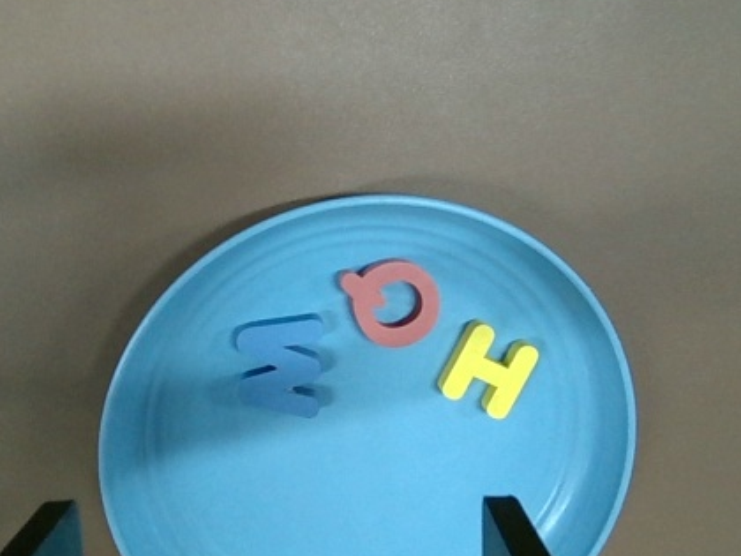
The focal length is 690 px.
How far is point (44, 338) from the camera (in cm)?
25.2
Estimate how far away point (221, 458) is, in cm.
26.2
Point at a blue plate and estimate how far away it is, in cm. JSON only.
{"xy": [360, 540], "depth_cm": 27.4}
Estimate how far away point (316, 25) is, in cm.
23.9
